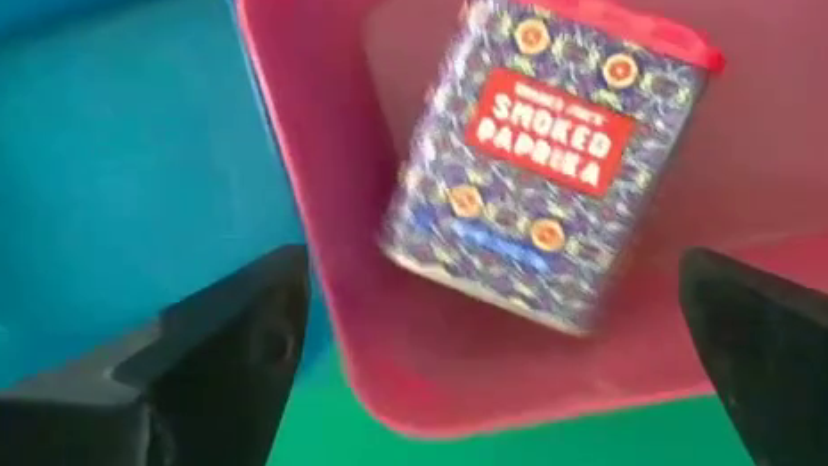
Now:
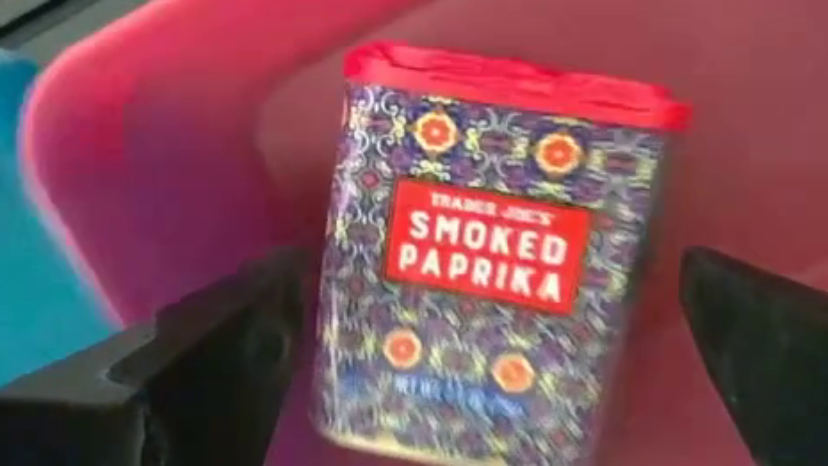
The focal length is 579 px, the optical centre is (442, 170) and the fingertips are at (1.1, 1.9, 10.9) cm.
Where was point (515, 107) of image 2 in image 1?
[596, 28]
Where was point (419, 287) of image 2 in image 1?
[490, 155]
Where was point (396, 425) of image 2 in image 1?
[447, 260]
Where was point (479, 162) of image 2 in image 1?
[559, 66]
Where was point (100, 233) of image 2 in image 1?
[272, 57]
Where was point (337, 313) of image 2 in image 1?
[421, 164]
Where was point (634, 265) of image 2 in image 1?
[658, 168]
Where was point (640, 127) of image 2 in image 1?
[685, 61]
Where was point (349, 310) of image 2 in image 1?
[432, 164]
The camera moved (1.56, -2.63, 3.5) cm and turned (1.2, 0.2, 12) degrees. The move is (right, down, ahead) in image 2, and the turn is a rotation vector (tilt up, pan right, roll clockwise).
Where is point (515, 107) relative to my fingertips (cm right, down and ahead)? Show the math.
Same point in image 1: (596, 28)
Lens distortion: small
With the camera's turn undone = (596, 28) rotated by (-1.2, -0.2, -12) degrees = (562, 12)
Parallax in y = 12 - 107 = -95 px
Pixels from centre = 12 - 170 = -158 px
Depth = (focal length × move down - pixels from centre × move ahead) / parallax = (579 × (-2.63) - (-158) × 3.5) / (-95) = (-1522.77 - (-553)) / (-95) = -969.77 / (-95) = 10.2 cm
Right of the camera = (x - centre x) × depth / focal length = (515 - 442) × 10.2 / 579 = 1.3 cm
Down from the camera = (y - centre y) × depth / focal length = (107 - 170) × 10.2 / 579 = -1.1 cm
From the fingertips = (right, down, depth) - fingertips = (1.3, -1.1, 10.2) - (1.1, 1.9, 10.9) = (0.2, -3.0, -0.7) cm
Between the fingers? no
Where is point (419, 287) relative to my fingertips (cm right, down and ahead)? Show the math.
Same point in image 1: (490, 155)
Lens distortion: small
With the camera's turn undone = (490, 155) rotated by (-1.2, -0.2, -12) degrees = (485, 158)
Parallax in y = 158 - 287 = -129 px
Pixels from centre = 158 - 170 = -12 px
Depth = (focal length × move down - pixels from centre × move ahead) / parallax = (579 × (-2.63) - (-12) × 3.5) / (-129) = (-1522.77 - (-42)) / (-129) = -1480.77 / (-129) = 11.5 cm
Right of the camera = (x - centre x) × depth / focal length = (419 - 442) × 11.5 / 579 = -0.5 cm
Down from the camera = (y - centre y) × depth / focal length = (287 - 170) × 11.5 / 579 = 2.3 cm
From the fingertips = (right, down, depth) - fingertips = (-0.5, 2.3, 11.5) - (1.1, 1.9, 10.9) = (-1.6, 0.4, 0.6) cm
Between the fingers? yes
